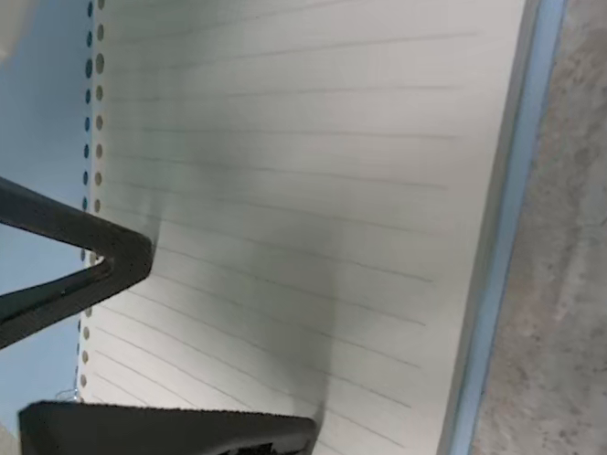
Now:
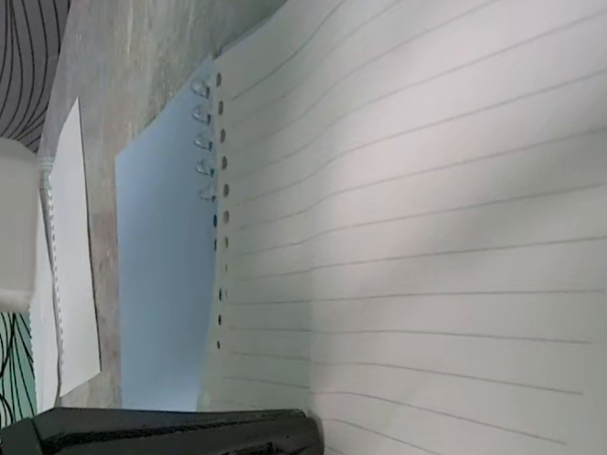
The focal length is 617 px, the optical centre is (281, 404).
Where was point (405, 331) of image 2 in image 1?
[274, 68]
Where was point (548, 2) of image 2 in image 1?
out of view
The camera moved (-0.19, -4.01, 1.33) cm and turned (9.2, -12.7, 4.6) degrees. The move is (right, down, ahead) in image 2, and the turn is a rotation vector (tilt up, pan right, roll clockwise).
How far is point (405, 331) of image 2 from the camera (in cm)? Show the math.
In image 1: (274, 68)
Lens distortion: small, but non-square pixels can throw off triangulation
Depth by eye ≈ 16.0 cm
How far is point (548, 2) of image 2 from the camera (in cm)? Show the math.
In image 1: out of view, so can't triangulate
Depth by eye ≈ 12.1 cm
